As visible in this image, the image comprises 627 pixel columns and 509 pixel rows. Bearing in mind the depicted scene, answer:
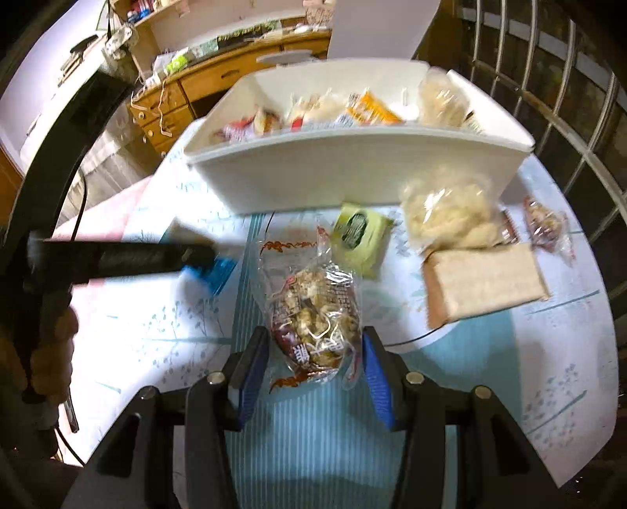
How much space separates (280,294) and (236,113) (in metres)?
0.29

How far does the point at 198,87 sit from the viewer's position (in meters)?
0.78

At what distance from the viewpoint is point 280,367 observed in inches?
4.27

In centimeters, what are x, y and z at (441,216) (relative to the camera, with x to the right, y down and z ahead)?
(9.7, -4.0, 16.1)

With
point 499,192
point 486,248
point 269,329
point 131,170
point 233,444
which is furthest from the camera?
point 131,170

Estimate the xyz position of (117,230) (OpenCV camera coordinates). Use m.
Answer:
(-0.523, -0.103, 0.472)

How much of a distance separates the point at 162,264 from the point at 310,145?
0.13 metres

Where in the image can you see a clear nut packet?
(314, 309)

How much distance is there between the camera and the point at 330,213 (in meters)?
0.23

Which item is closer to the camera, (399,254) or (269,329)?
(269,329)

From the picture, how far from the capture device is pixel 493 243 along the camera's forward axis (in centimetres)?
16.1

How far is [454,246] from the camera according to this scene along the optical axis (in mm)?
166

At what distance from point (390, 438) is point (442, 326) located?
91mm

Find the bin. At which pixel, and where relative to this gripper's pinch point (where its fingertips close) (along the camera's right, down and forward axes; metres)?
[333,180], offset (0.016, -0.112, 0.066)

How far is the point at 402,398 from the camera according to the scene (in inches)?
2.69

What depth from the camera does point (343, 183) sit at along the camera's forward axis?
7.78 inches

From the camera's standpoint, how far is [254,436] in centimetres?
14.1

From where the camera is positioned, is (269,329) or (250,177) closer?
(269,329)

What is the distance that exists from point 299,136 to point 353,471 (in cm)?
24.0
